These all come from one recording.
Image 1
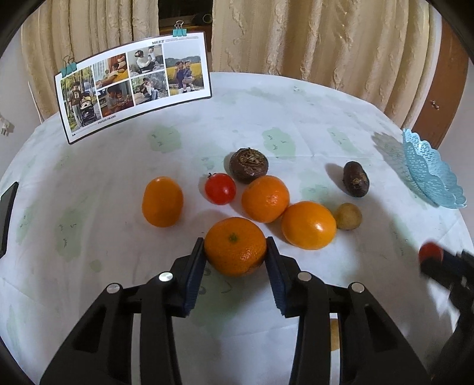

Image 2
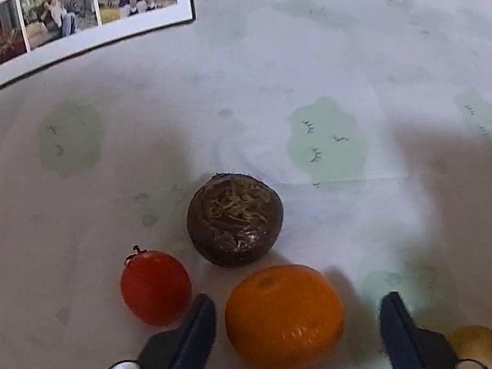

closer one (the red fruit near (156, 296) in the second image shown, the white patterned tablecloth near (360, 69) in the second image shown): The red fruit
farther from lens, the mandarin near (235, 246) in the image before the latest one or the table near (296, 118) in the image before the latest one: The table
